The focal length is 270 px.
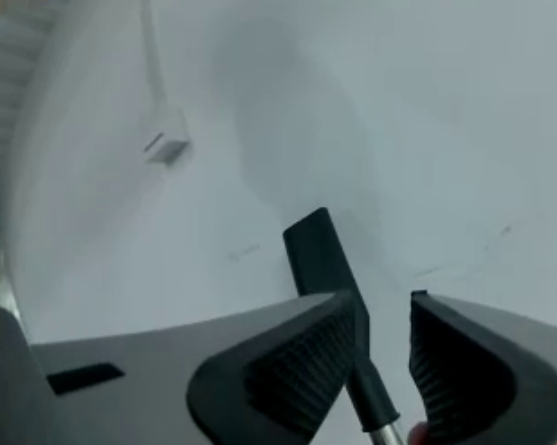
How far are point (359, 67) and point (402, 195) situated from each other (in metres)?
0.186

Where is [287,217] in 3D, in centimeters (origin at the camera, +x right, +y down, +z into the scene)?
(1.3, -0.8, 41.6)

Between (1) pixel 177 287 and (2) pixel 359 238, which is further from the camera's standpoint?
(1) pixel 177 287

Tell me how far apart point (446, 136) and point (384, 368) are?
13.52 inches

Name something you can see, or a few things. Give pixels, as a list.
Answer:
- nozzle [318,256]

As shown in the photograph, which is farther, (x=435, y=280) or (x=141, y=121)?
(x=141, y=121)

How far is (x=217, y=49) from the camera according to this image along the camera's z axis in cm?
45.5

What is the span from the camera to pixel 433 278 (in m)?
0.313

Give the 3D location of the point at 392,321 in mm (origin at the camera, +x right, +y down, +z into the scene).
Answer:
(145, 143, 355)

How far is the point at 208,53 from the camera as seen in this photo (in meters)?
0.469

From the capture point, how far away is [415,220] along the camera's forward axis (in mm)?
312

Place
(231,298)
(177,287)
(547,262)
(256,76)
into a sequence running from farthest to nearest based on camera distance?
(177,287) > (231,298) > (256,76) > (547,262)

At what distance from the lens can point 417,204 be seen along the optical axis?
307mm

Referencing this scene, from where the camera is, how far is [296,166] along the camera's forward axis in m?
0.394

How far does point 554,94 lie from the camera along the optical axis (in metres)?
0.181

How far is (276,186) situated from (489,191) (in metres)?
0.297

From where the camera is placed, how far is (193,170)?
0.517 meters

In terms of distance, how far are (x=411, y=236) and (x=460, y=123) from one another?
6.23 inches
